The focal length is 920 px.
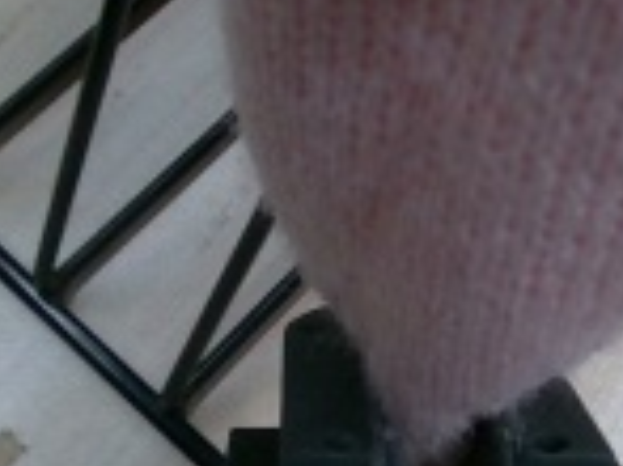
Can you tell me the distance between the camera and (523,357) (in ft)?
0.259

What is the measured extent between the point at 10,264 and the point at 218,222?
0.039 m

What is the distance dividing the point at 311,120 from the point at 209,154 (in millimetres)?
109

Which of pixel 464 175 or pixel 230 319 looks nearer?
pixel 464 175

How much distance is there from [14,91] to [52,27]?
1.6 cm

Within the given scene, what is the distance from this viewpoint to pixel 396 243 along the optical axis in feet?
0.257

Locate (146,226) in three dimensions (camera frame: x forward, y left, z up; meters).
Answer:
(0.178, 0.032, 0.001)

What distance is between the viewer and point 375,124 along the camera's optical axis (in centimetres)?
7.4

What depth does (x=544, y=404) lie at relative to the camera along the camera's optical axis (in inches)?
3.33

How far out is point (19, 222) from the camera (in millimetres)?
177

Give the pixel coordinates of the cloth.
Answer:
(612,69)

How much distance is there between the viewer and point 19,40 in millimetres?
192

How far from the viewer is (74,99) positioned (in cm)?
18.7

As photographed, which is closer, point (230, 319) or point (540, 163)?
point (540, 163)

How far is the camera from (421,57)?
0.230 ft

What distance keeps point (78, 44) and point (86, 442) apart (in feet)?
0.266

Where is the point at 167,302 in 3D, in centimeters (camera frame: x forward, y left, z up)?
(17.3, 2.7, -1.3)

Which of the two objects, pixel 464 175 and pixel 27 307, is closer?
pixel 464 175
